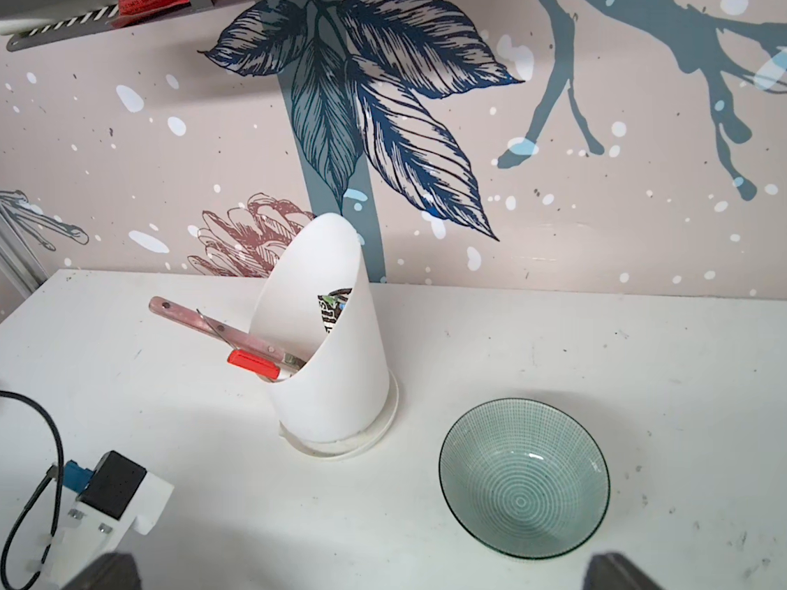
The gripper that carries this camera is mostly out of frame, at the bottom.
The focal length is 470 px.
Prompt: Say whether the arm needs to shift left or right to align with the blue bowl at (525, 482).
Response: Right.

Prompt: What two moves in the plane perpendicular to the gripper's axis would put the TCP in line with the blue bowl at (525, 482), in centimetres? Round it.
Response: Right 13 cm / down 18 cm.

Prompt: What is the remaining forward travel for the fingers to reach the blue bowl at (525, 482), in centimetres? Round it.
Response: Around 21 cm.

